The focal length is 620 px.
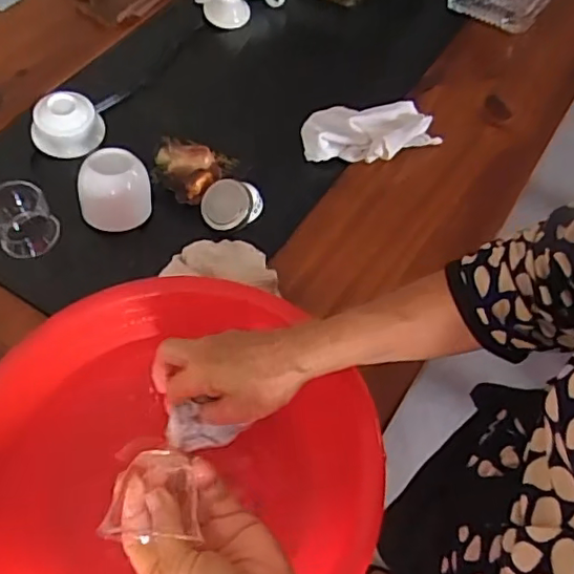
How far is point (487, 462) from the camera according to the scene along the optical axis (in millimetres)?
426

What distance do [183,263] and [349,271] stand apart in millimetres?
172

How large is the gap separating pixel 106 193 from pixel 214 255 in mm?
139

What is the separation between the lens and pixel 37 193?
25.74 inches

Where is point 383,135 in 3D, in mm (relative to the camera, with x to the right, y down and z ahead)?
(111, -174, 705)

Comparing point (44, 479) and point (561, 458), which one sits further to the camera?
point (44, 479)

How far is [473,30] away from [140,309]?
656 mm

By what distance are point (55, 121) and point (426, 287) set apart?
50.2cm

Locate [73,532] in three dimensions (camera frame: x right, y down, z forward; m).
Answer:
(-0.159, 0.183, 0.465)

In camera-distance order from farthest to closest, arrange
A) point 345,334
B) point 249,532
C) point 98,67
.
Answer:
point 98,67, point 345,334, point 249,532

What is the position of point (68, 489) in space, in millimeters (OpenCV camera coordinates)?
(-169, 157, 481)

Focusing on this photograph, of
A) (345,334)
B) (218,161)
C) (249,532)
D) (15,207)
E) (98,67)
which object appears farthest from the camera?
(98,67)

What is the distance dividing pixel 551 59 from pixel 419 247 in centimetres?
41.3

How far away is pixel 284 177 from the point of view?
705 millimetres

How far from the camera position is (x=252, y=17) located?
0.893m

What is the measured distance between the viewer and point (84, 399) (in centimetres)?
50.9

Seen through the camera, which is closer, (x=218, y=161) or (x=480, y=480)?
(x=480, y=480)

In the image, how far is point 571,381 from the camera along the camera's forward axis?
1.030 ft

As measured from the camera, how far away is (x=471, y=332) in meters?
0.420

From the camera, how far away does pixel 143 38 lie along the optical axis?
0.849 metres

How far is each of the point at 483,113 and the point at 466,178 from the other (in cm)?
11.5

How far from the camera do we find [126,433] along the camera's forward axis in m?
0.518

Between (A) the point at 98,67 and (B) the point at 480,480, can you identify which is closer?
(B) the point at 480,480
